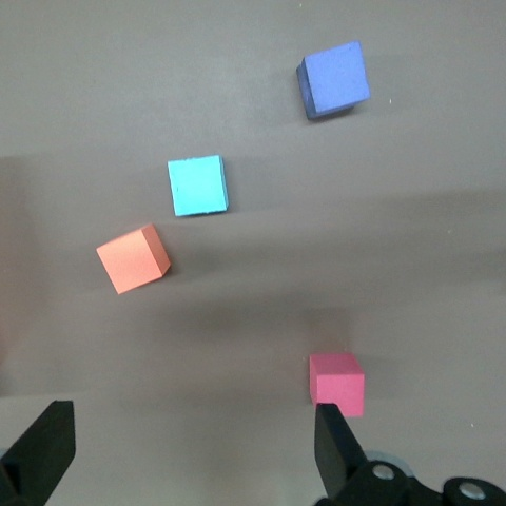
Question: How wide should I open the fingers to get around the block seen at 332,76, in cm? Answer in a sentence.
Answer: The real width of the block seen at 332,76 is roughly 7.1 centimetres.

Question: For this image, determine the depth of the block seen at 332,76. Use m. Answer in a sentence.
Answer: The distance between the lens and the block seen at 332,76 is 0.421 metres.

